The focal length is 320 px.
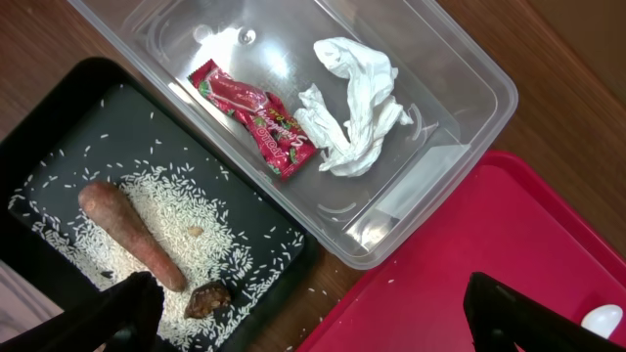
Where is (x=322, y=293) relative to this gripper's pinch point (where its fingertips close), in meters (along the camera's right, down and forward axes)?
(0.010, 0.085, 0.226)

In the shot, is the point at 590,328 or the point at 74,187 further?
the point at 590,328

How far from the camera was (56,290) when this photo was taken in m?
0.300

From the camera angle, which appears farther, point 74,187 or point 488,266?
point 488,266

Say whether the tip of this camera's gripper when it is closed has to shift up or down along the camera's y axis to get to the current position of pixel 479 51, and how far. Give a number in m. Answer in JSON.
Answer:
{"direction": "up", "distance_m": 0.126}

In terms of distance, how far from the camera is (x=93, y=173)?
0.307 metres

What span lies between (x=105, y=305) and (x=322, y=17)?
1.082 ft

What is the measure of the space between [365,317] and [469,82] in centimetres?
24.0

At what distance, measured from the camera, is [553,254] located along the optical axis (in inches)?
13.41

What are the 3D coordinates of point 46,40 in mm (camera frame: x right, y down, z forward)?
(-261, -133, 307)

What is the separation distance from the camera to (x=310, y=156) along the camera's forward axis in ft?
1.048

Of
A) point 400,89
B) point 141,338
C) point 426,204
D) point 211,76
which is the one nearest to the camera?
point 141,338

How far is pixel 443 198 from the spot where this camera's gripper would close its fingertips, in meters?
0.161

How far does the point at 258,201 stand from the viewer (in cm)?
31.8

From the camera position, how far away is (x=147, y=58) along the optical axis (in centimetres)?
30.7

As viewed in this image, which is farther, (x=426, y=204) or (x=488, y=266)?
(x=488, y=266)

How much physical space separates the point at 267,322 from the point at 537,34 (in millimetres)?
426

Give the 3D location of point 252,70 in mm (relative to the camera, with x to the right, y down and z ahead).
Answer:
(-62, -108, 323)

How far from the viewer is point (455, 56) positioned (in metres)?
0.240

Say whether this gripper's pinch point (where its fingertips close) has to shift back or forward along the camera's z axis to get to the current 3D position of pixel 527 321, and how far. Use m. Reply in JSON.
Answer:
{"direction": "back", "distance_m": 0.028}

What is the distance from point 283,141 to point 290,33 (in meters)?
0.117

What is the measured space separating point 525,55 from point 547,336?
0.381m

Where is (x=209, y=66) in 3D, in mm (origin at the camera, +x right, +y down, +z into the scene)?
(-99, -106, 303)

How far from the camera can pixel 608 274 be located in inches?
13.58

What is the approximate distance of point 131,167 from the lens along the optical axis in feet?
1.016

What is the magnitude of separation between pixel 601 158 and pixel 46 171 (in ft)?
1.914

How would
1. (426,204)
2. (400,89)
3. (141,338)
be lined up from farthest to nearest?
(400,89) > (426,204) > (141,338)
